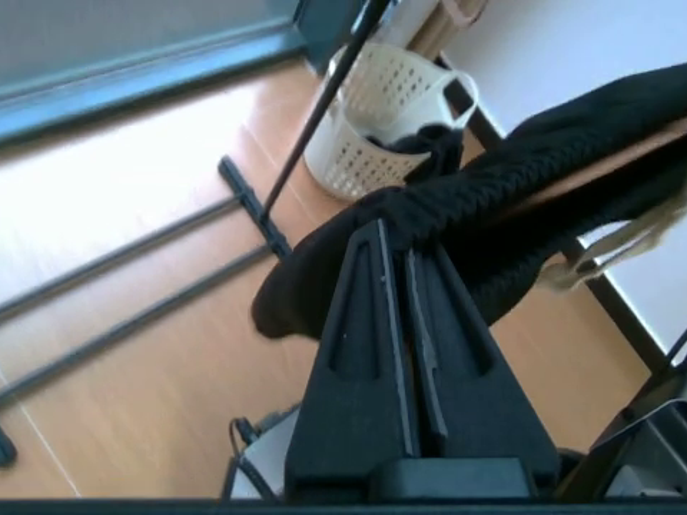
which farther the spot at pixel (342, 156) vs the spot at pixel (90, 275) = spot at pixel (342, 156)
the spot at pixel (221, 222) distance to camera (cm) = 128.0
the spot at pixel (103, 468) depth (from camera) (cm) = 96.5
farther object (the spot at pixel (138, 125) | the spot at pixel (208, 412)) = spot at pixel (138, 125)
the spot at pixel (30, 65) distance from viewpoint (cm) = 109.5
line length the spot at pixel (138, 125) to the spot at pixel (208, 412) (cm) = 78.8
